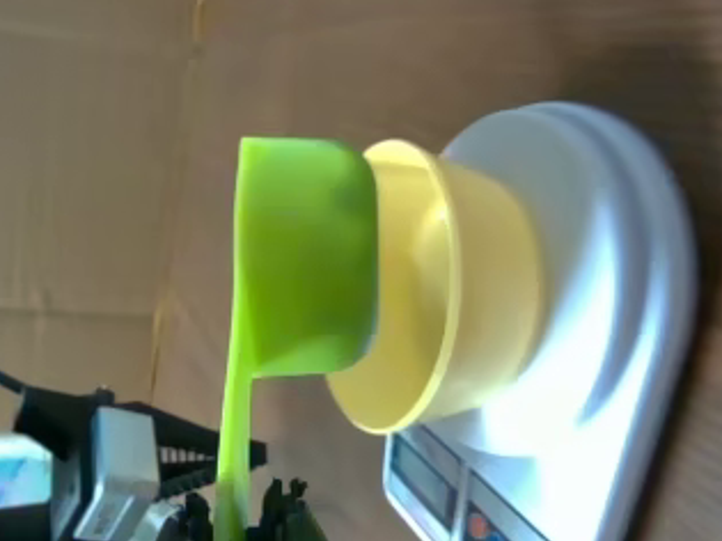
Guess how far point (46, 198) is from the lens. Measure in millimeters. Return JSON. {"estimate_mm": 974}
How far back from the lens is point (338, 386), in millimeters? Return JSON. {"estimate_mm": 341}
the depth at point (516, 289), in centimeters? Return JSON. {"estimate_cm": 28}
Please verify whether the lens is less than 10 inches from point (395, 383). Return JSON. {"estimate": false}
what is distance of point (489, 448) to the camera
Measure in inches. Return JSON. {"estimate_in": 13}
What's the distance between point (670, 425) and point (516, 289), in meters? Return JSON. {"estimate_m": 0.07}
